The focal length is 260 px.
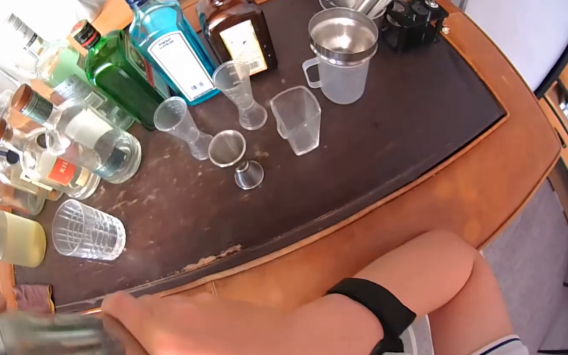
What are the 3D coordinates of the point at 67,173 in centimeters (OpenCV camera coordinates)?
(-34.8, -0.1, 32.0)

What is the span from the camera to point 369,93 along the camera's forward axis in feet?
1.208

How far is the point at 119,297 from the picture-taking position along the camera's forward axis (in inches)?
4.89

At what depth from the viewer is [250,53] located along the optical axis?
35.2 centimetres

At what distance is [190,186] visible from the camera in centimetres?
36.5

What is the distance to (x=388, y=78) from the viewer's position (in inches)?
14.69

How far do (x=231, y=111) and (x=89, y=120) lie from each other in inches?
11.48

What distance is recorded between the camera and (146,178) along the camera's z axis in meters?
0.383

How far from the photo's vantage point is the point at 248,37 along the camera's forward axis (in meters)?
0.322

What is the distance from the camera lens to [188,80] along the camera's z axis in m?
0.353

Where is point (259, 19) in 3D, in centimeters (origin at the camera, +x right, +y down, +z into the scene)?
(-2.5, -21.1, 30.6)

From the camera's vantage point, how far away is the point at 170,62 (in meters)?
0.304

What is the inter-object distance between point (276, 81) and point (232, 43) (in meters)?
0.104

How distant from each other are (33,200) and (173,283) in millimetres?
414

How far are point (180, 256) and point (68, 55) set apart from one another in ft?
1.114

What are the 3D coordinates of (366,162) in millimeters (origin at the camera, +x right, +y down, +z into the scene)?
(113, -19, 348)
